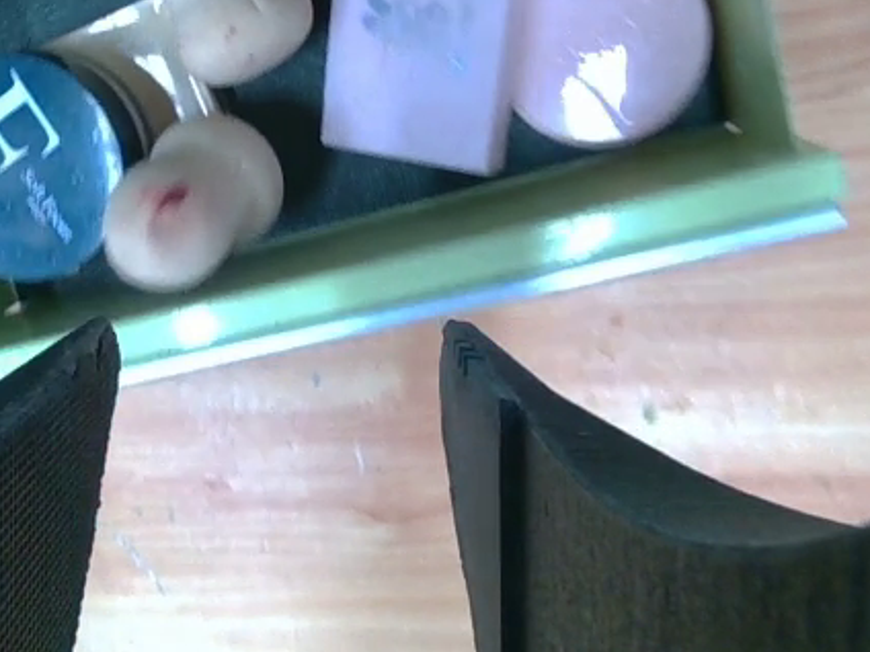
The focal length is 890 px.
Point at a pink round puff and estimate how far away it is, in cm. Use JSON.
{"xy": [608, 37], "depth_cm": 22.5}
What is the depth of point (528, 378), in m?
0.117
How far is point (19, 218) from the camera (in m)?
0.245
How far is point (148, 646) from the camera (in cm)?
31.3
